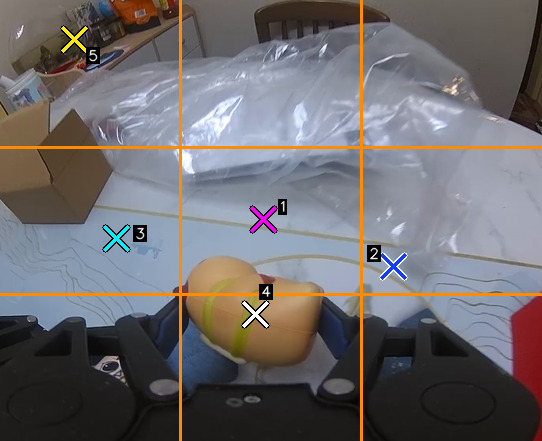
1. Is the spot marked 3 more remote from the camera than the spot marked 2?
yes
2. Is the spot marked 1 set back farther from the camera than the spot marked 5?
no
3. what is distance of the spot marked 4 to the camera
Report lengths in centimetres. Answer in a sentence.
The spot marked 4 has a depth from the camera of 10.9 cm.
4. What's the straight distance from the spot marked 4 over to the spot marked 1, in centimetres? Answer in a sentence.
The vector from the spot marked 4 to the spot marked 1 has a length of 16.4 cm.
